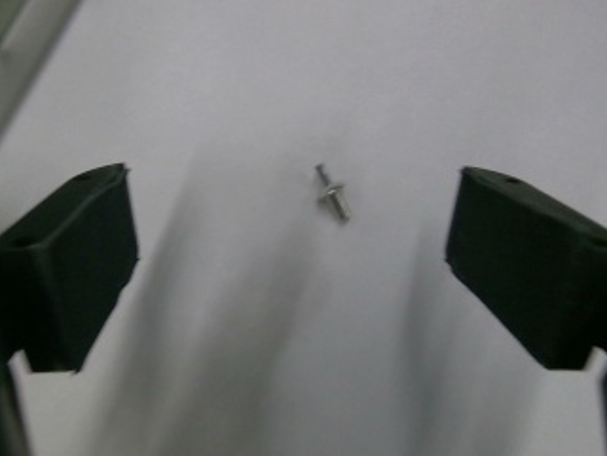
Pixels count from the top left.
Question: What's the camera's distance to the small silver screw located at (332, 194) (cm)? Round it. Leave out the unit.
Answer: 13

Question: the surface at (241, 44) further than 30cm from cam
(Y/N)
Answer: N.

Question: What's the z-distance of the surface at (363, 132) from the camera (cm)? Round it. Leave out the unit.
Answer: 14

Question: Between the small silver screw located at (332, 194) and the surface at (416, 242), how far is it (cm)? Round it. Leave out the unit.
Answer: 3

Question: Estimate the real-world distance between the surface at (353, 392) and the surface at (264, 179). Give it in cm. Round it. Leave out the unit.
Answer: 7

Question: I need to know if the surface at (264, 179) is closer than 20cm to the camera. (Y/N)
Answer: Y.

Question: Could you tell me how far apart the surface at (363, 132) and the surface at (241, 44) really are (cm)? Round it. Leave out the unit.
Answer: 5

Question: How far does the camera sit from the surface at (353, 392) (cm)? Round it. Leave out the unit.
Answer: 13

